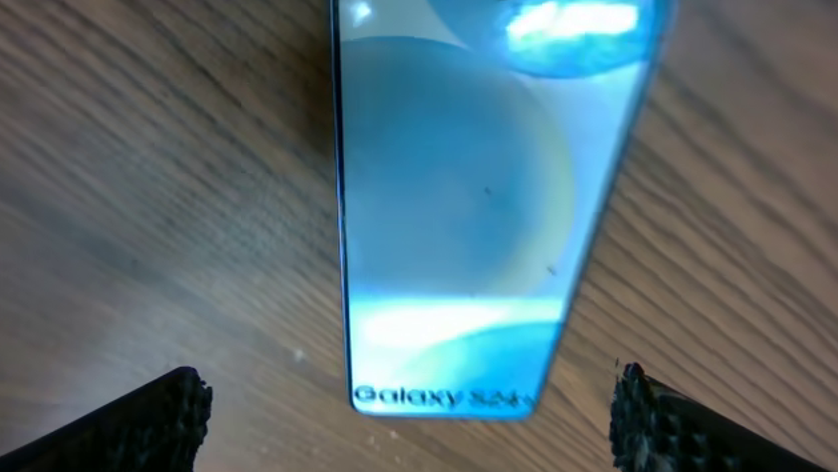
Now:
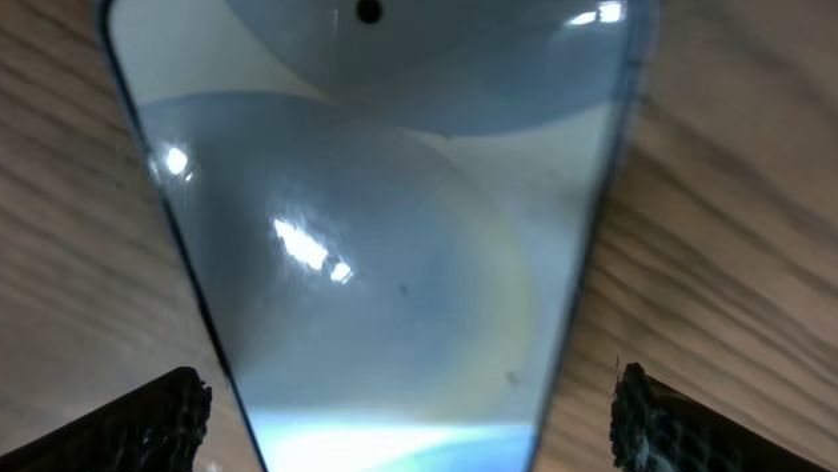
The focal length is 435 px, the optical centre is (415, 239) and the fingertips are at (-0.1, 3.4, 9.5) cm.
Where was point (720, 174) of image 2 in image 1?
[707, 124]
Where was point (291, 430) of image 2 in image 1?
[375, 313]
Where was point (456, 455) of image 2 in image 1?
[499, 338]
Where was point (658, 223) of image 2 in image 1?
[663, 158]
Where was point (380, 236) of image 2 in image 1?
[473, 152]
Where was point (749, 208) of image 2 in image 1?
[724, 151]
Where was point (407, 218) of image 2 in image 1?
[493, 139]
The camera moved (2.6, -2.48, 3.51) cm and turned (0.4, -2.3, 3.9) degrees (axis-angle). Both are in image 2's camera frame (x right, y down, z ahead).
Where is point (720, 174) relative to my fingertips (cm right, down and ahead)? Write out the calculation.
Match in image 1: (707, 124)
Lens distortion: small
Without the rotation = (707, 124) rotated by (-0.4, 2.3, -3.9) degrees = (724, 103)
Parallax in y = 103 - 174 = -71 px
Pixels from centre = 103 - 239 = -136 px
Depth = (focal length * move down - pixels from centre * move ahead) / parallax = (435 * (-2.48) - (-136) * 3.51) / (-71) = (-1078.8 - (-477.36)) / (-71) = -601.44 / (-71) = 8.5 cm
Right of the camera = (x - centre x) * depth / focal length = (720 - 415) * 8.5 / 435 = 6.0 cm
Down from the camera = (y - centre y) * depth / focal length = (174 - 239) * 8.5 / 435 = -1.3 cm
From the fingertips = (right, down, depth) - fingertips = (6.0, -1.3, 8.5) - (-0.1, 3.4, 9.5) = (6.1, -4.7, -1.0) cm
If I closed now, would that point be between the fingertips? no
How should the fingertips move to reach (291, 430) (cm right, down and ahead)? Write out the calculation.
Match in image 1: (375, 313)
Lens distortion: small
Without the rotation = (375, 313) rotated by (-0.4, 2.3, -3.9) degrees = (398, 318)
Parallax in y = 318 - 430 = -112 px
Pixels from centre = 318 - 239 = 79 px
Depth = (focal length * move down - pixels from centre * move ahead) / parallax = (435 * (-2.48) - 79 * 3.51) / (-112) = (-1078.8 - 277.29) / (-112) = -1356.09 / (-112) = 12.1 cm
Right of the camera = (x - centre x) * depth / focal length = (291 - 415) * 12.1 / 435 = -3.4 cm
Down from the camera = (y - centre y) * depth / focal length = (430 - 239) * 12.1 / 435 = 5.3 cm
From the fingertips = (right, down, depth) - fingertips = (-3.4, 5.3, 12.1) - (-0.1, 3.4, 9.5) = (-3.3, 1.9, 2.6) cm
If I closed now, would that point be between the fingertips? no
